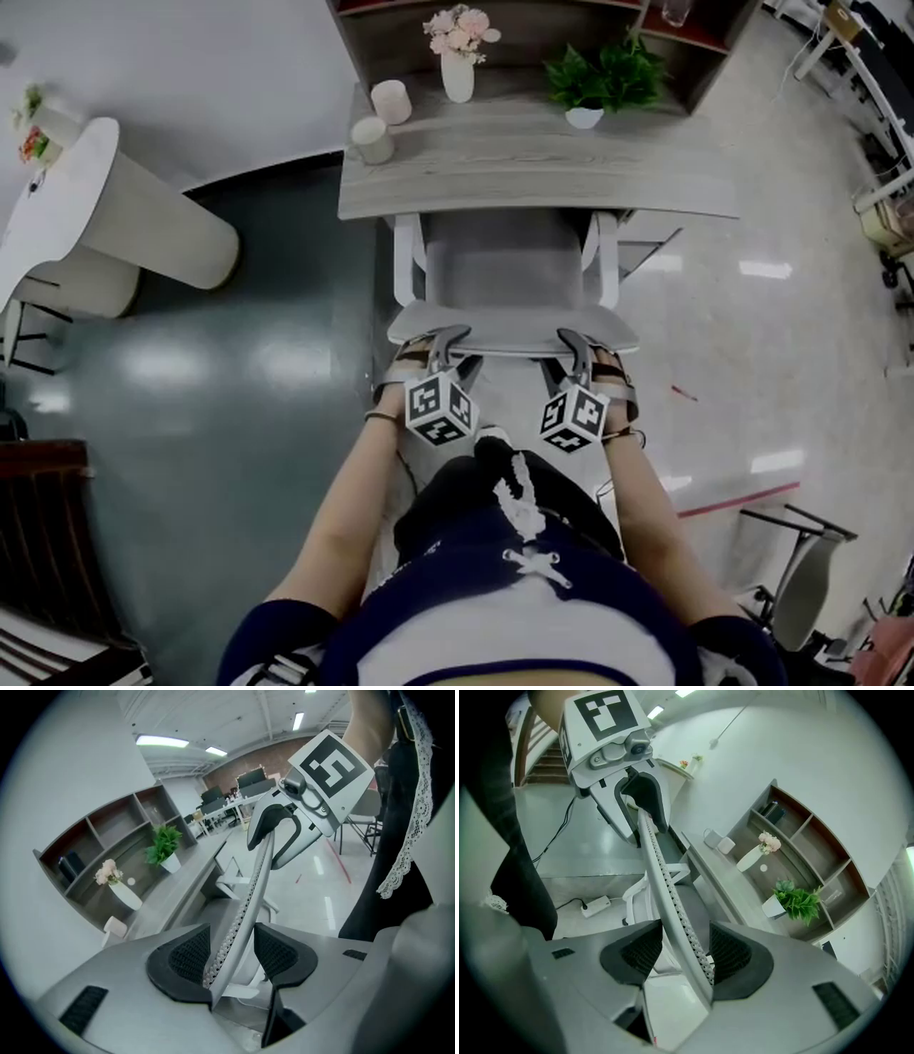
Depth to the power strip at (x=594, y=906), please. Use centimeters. About 64.4 cm
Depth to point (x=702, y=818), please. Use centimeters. About 105.4 cm
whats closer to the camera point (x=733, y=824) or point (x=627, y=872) Point (x=627, y=872)
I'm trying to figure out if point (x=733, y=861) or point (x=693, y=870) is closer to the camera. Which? Point (x=733, y=861)
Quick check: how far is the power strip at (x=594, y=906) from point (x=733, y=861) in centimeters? About 108.4 cm
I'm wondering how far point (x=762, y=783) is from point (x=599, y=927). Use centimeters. About 163.8 cm
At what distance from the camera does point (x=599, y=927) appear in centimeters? About 58.8 cm
